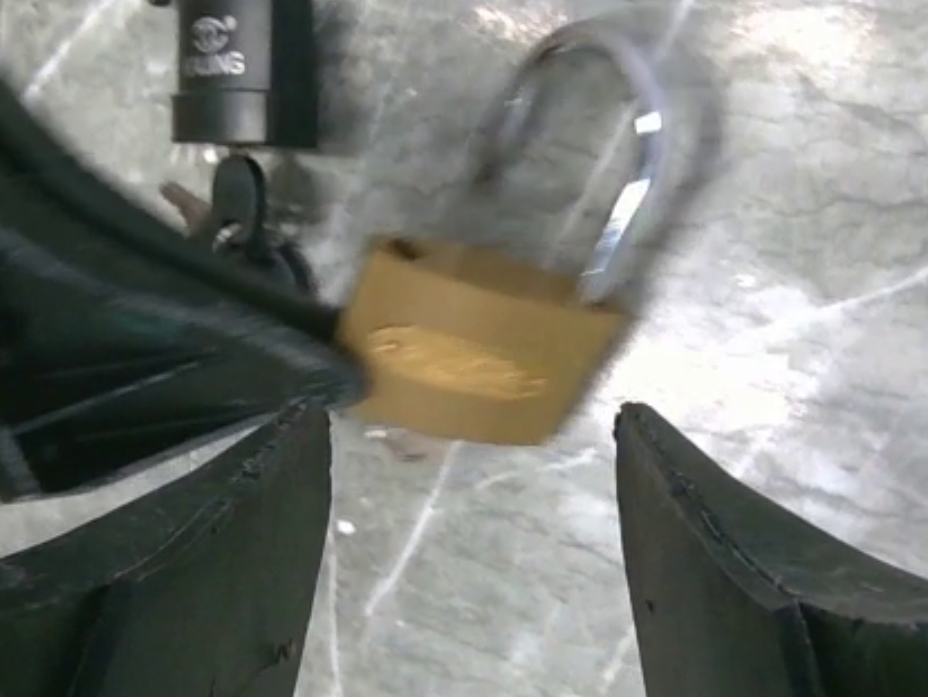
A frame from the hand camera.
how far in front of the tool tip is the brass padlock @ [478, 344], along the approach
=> 5.0cm.
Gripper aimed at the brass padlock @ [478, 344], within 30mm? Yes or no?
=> no
